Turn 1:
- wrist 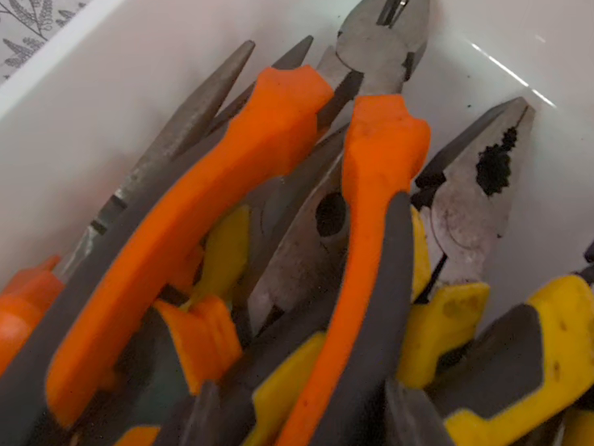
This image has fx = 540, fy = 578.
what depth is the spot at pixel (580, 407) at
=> ~0.112m
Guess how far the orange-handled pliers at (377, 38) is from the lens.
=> ~0.143m
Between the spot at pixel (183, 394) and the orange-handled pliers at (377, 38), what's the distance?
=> ~0.095m
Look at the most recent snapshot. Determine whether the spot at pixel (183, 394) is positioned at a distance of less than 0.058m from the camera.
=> no
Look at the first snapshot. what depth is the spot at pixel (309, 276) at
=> ~0.113m
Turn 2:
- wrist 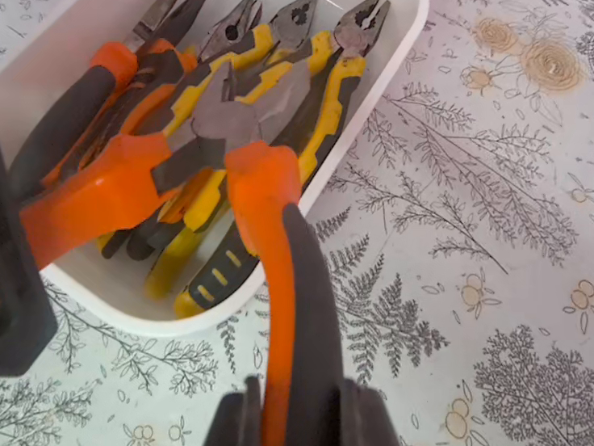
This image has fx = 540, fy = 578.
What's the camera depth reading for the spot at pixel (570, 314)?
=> ~0.311m
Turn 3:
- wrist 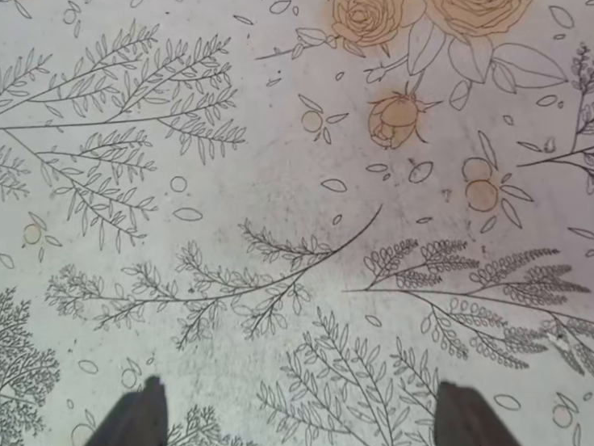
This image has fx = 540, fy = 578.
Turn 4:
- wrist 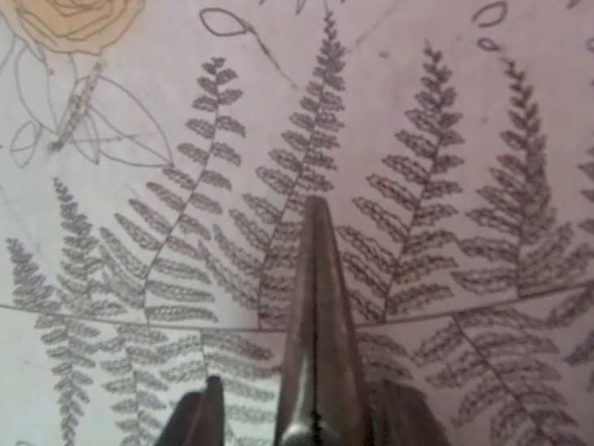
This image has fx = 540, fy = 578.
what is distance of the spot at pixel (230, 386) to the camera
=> ~0.117m
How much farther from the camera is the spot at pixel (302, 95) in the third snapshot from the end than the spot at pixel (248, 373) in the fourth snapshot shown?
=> 0.166m
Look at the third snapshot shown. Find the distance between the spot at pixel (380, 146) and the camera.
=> ~0.195m
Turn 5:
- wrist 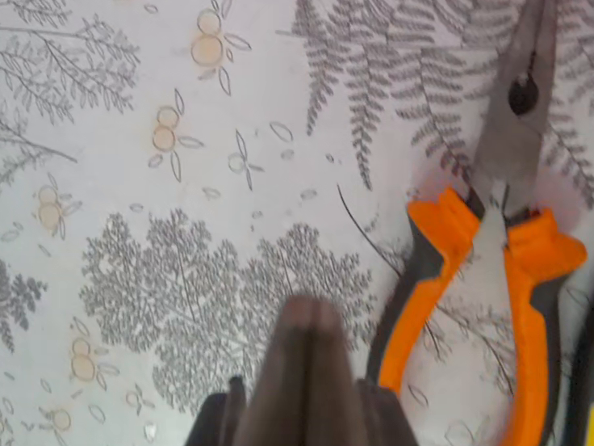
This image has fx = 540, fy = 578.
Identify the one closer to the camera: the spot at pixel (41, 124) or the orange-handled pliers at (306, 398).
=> the orange-handled pliers at (306, 398)
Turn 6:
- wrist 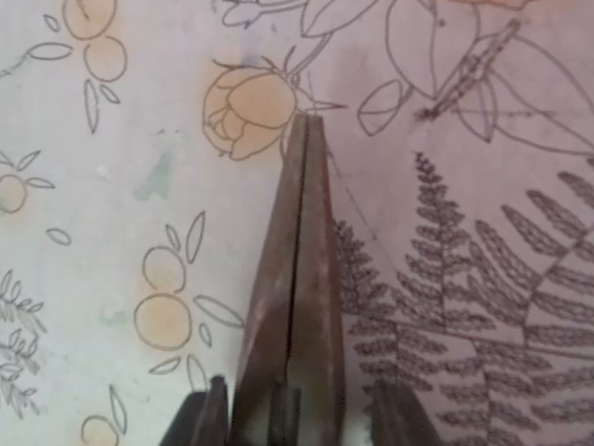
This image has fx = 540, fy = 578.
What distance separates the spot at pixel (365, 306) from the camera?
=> ~0.102m
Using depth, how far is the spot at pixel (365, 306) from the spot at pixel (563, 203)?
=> ~0.037m
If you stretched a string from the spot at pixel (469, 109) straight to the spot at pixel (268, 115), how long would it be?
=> ~0.035m
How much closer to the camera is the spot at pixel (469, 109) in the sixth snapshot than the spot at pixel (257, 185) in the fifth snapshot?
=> 0.115m
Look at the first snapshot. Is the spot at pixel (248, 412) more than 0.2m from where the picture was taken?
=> no
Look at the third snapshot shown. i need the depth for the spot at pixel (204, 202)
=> ~0.206m
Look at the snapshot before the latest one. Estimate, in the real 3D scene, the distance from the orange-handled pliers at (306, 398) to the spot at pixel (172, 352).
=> ~0.165m
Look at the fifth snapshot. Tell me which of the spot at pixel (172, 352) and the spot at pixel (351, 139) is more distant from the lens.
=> the spot at pixel (172, 352)
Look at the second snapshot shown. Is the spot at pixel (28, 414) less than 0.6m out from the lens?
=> yes
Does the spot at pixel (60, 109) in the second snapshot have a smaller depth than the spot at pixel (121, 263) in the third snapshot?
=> no
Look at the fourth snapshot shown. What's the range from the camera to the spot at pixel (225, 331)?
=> ~0.114m
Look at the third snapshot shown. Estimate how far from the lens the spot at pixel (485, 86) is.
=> ~0.189m
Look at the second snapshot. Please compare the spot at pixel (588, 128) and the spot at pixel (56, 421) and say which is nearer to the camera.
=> the spot at pixel (56, 421)
